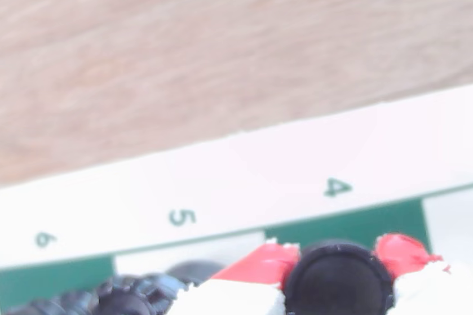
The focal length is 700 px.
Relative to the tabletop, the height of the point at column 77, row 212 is 0.0 cm.
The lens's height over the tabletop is 16.1 cm.
